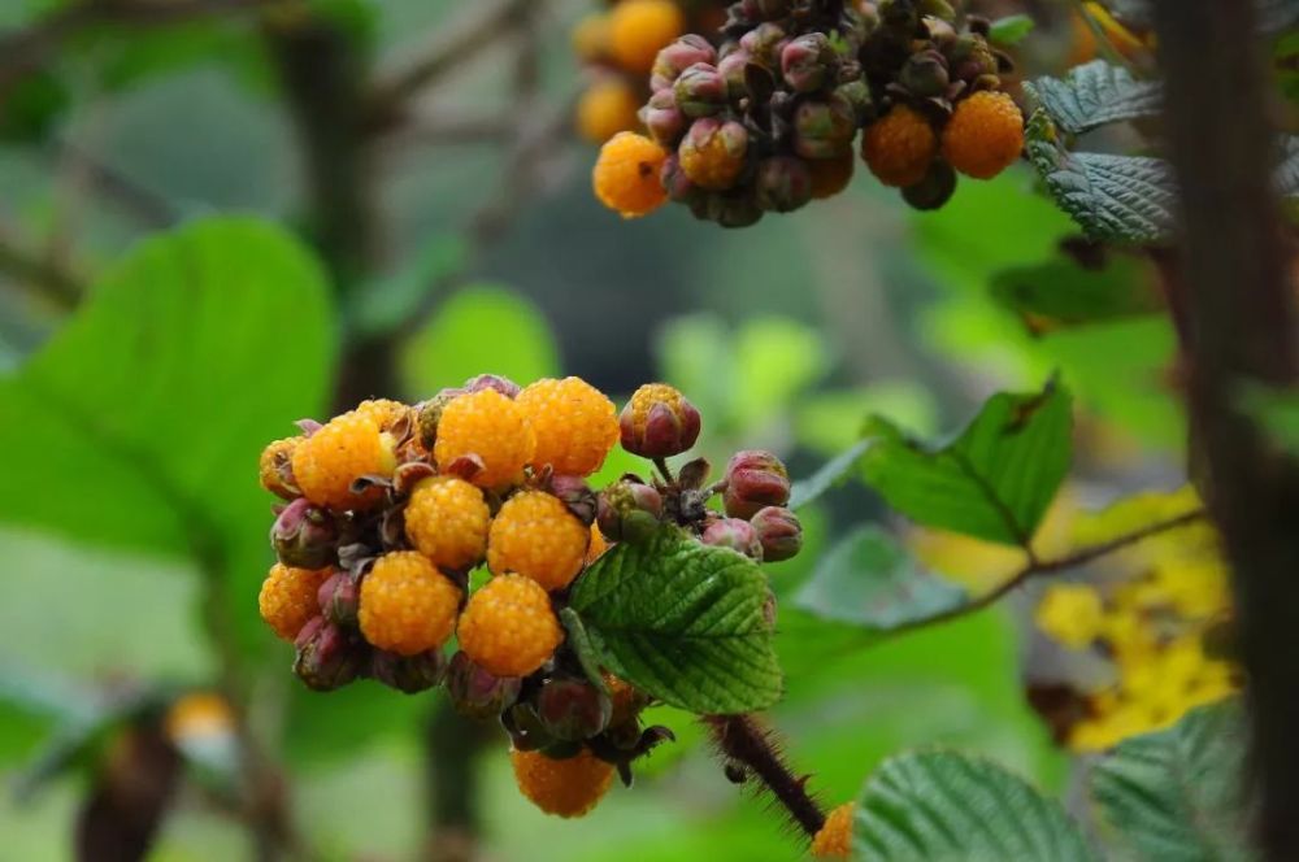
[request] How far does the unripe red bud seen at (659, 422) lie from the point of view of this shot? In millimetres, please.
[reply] ~247 millimetres
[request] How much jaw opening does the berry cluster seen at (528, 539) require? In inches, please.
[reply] ~2.0 inches
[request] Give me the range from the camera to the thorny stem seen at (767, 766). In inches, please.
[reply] ~9.8 inches
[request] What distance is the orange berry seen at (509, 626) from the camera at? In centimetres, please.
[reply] ~22.4 centimetres
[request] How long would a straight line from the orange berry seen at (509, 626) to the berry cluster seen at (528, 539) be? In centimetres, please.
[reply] ~0.9 centimetres
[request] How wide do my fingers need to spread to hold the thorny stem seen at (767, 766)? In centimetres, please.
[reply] ~0.3 centimetres
